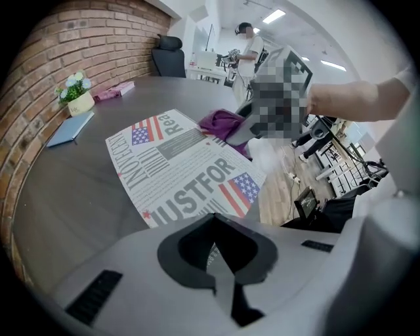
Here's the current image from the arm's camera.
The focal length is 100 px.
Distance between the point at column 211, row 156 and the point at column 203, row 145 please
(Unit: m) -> About 0.025 m apart.
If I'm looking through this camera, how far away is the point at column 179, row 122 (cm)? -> I'd say 19.0 cm.
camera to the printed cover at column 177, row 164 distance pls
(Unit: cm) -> 13.6 cm.
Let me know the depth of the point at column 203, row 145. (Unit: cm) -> The point at column 203, row 145 sits about 16.6 cm away.
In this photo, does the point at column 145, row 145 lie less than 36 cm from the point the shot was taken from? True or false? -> true
